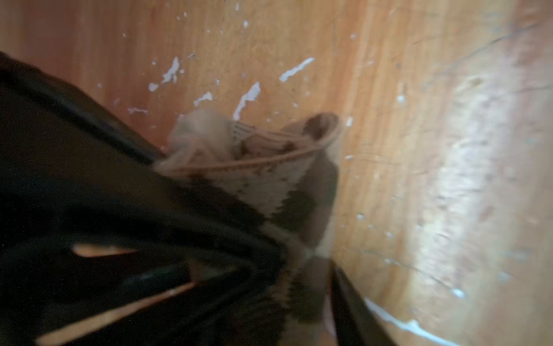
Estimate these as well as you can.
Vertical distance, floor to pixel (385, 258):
0.000m
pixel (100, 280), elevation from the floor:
0.066m
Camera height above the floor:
0.098m
